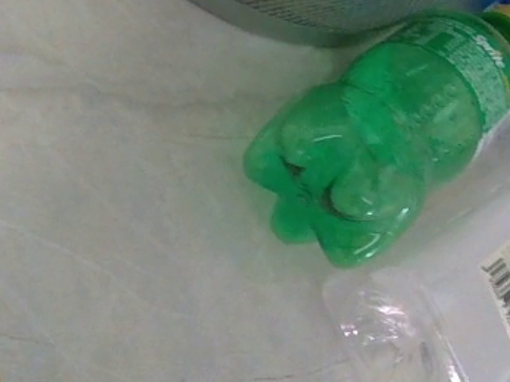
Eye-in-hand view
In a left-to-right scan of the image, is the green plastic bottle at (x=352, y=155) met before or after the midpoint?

after

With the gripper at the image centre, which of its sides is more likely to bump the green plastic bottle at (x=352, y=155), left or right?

right

